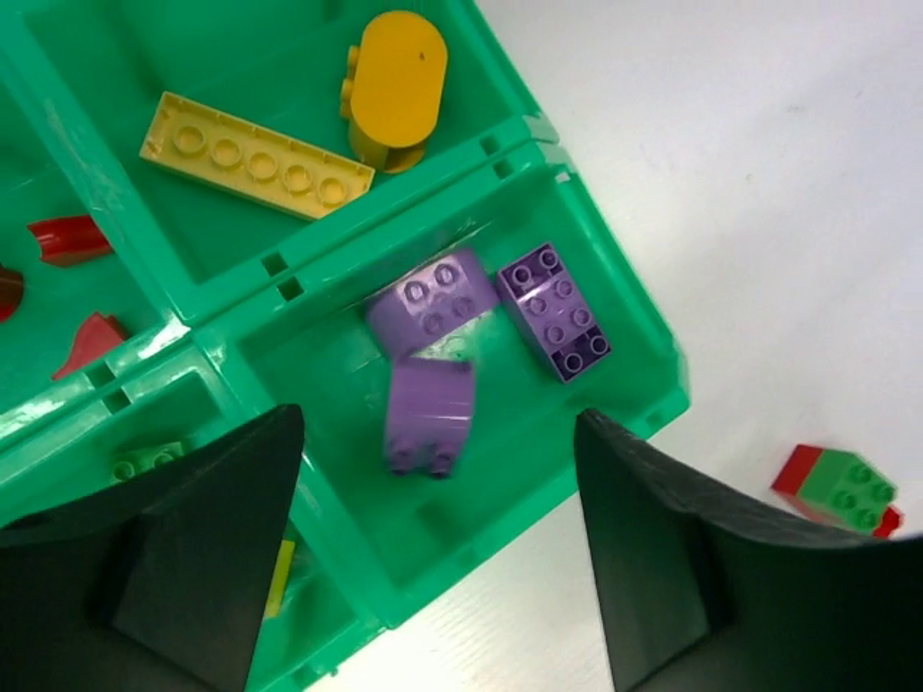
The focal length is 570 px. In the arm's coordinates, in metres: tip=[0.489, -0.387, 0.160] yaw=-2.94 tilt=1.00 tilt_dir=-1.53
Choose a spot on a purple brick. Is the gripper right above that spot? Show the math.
Purple brick: pixel (430, 402)
Where the gripper would land: (398, 415)
Error right in the picture ≈ 0.012 m
Error up in the picture ≈ 0.005 m
Picture right, in the arm's axes = (cos(yaw), sin(yaw)) = (cos(-2.94), sin(-2.94)) = (-0.980, -0.200)
Picture up, in the arm's axes = (-sin(yaw), cos(yaw)) = (0.200, -0.980)
Move = error right × picture right + error up × picture up = 0.012 × (-0.980, -0.200) + 0.005 × (0.200, -0.980) = (-0.011, -0.007) m
Goal = tip + move = (0.489, -0.387) + (-0.011, -0.007) = (0.478, -0.394) m
Distance to move = √((-0.011)² + (-0.007)²) = 0.013 m
Lined up (within 0.02 m)? 0.013 < 0.02, so yes
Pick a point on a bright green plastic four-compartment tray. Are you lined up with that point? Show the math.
Bright green plastic four-compartment tray: pixel (238, 296)
Where the gripper would land: (398, 415)
Error right in the picture ≈ -0.056 m
Error up in the picture ≈ 0.039 m
Picture right, in the arm's axes = (cos(yaw), sin(yaw)) = (cos(-2.94), sin(-2.94)) = (-0.980, -0.200)
Picture up, in the arm's axes = (-sin(yaw), cos(yaw)) = (0.200, -0.980)
Move = error right × picture right + error up × picture up = -0.056 × (-0.980, -0.200) + 0.039 × (0.200, -0.980) = (0.063, -0.027) m
Goal = tip + move = (0.489, -0.387) + (0.063, -0.027) = (0.552, -0.414) m
Distance to move = √(0.063² + (-0.027)²) = 0.069 m
Lined up (within 0.02 m)? 0.069 ≥ 0.02, so no
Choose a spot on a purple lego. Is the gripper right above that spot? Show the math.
Purple lego: pixel (537, 287)
Where the gripper would land: (398, 415)
Error right in the picture ≈ 0.069 m
Error up in the picture ≈ 0.059 m
Picture right, in the arm's axes = (cos(yaw), sin(yaw)) = (cos(-2.94), sin(-2.94)) = (-0.980, -0.200)
Picture up, in the arm's axes = (-sin(yaw), cos(yaw)) = (0.200, -0.980)
Move = error right × picture right + error up × picture up = 0.069 × (-0.980, -0.200) + 0.059 × (0.200, -0.980) = (-0.056, -0.072) m
Goal = tip + move = (0.489, -0.387) + (-0.056, -0.072) = (0.433, -0.459) m
Distance to move = √((-0.056)² + (-0.072)²) = 0.091 m
Lined up (within 0.02 m)? 0.091 ≥ 0.02, so no
